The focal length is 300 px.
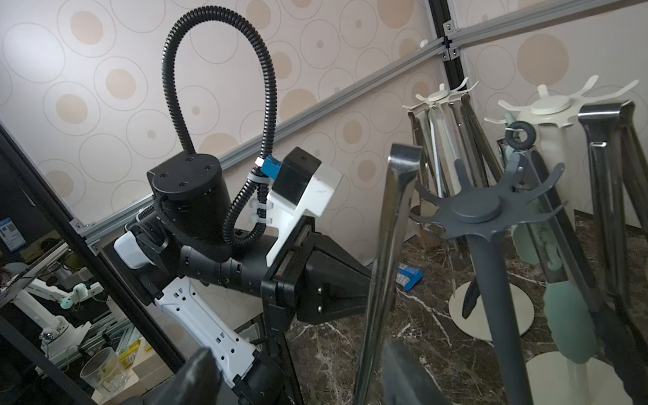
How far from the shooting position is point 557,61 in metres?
0.625

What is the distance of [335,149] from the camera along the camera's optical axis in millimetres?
799

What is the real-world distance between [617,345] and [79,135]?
34.22 inches

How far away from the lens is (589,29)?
55.4cm

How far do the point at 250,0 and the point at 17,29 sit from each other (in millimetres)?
458

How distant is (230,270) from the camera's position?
0.272 metres

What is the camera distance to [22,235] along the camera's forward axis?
62.8 cm

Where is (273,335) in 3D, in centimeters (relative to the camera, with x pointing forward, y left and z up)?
(25.5, 4.4, -10.7)

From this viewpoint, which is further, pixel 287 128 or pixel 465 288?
pixel 287 128

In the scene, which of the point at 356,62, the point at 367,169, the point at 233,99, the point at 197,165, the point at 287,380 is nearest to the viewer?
the point at 197,165

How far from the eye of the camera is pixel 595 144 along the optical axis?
24.6 centimetres

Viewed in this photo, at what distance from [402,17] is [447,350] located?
72.6 centimetres

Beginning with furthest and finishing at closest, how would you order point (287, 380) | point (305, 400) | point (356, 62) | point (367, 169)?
point (367, 169) → point (356, 62) → point (287, 380) → point (305, 400)

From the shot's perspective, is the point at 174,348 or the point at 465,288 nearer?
the point at 465,288

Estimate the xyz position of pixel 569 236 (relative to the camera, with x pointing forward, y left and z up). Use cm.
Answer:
(27.2, -20.8, -2.6)

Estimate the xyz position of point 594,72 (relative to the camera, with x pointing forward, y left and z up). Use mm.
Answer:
(582, -498, 226)

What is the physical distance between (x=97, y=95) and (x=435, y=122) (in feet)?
2.173

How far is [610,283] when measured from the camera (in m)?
0.278

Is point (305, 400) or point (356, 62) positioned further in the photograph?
point (356, 62)

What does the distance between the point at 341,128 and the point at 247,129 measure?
0.819 feet

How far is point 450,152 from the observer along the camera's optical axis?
16.68 inches

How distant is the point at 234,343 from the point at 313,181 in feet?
1.329

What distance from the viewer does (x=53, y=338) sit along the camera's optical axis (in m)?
1.053
